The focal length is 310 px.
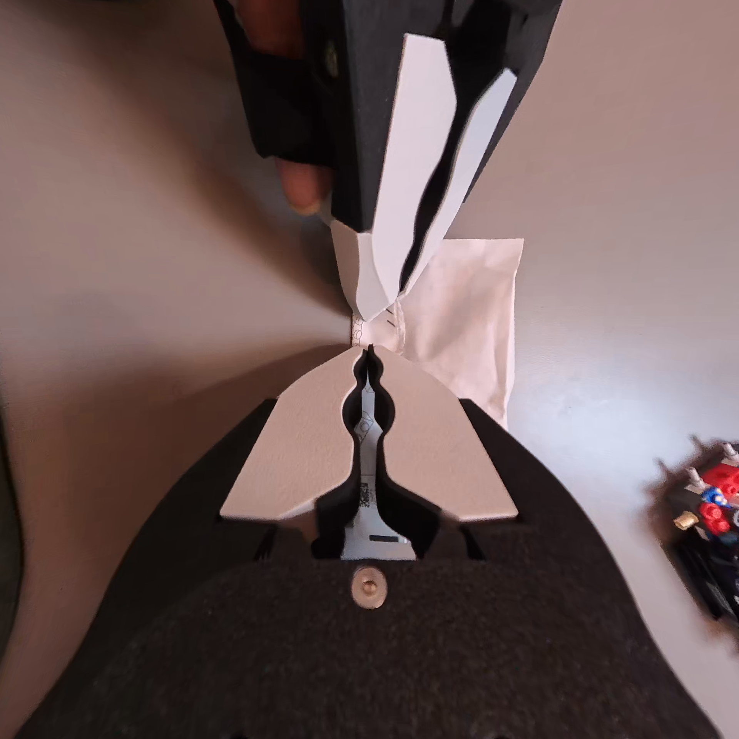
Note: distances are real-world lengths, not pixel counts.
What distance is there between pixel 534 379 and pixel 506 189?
0.311 feet

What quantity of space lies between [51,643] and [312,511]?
0.585 ft

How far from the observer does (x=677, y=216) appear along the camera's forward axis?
161 millimetres

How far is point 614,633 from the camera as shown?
1.88 inches

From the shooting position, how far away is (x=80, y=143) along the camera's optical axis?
0.442 ft

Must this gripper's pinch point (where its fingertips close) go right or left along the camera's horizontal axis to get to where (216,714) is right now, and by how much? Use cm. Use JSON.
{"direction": "left", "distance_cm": 1.8}

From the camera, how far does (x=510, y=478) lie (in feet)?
0.235

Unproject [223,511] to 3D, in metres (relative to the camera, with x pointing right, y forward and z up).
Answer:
(-0.030, 0.065, -0.030)

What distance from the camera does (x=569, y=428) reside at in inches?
6.29

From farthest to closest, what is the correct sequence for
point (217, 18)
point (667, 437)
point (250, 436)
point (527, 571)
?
point (667, 437)
point (217, 18)
point (250, 436)
point (527, 571)

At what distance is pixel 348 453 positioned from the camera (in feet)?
0.255

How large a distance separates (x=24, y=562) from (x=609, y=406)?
28.8cm

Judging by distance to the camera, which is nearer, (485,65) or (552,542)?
(552,542)

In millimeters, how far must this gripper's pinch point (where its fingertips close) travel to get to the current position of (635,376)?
140

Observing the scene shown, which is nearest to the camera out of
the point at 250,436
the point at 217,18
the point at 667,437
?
the point at 250,436

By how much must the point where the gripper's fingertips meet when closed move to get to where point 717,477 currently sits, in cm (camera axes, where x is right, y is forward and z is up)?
(17.6, 1.2, -6.3)

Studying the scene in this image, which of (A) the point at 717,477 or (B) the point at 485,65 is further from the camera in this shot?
(A) the point at 717,477

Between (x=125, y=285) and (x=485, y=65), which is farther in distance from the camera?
(x=125, y=285)

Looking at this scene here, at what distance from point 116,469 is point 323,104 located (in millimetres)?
164

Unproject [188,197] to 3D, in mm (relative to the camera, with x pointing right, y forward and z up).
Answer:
(-82, 140, 77)

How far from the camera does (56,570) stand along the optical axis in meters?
0.140

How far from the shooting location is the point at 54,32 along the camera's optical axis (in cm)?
13.2

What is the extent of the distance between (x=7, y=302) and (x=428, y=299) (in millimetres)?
184

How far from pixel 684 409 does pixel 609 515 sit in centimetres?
6.9

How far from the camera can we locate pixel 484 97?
0.296ft

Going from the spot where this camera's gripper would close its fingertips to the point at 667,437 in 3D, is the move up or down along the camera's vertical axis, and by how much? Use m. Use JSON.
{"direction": "down", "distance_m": 0.044}

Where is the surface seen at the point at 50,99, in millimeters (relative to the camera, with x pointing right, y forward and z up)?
(-137, 133, 116)
